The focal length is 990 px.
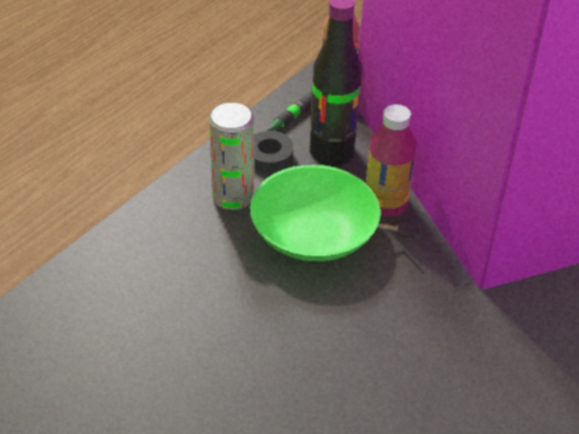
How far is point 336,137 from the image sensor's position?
126.0 centimetres

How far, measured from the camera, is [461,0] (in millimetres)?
1023

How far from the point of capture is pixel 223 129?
1.138m

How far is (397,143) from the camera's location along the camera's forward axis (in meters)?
1.156

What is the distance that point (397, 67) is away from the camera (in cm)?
121.7

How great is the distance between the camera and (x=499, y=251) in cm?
111.0

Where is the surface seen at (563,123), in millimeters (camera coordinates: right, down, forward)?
(272, -93, 1001)

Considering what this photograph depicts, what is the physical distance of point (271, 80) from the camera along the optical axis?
2.770 metres

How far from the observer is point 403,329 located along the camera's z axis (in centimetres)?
110.5

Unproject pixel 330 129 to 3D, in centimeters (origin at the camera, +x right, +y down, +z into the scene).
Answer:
(5.1, -11.1, 125.2)
